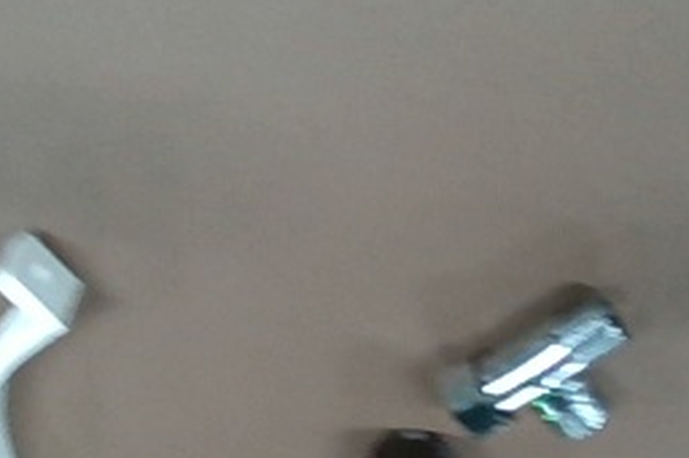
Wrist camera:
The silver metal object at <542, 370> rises 23 mm from the table.
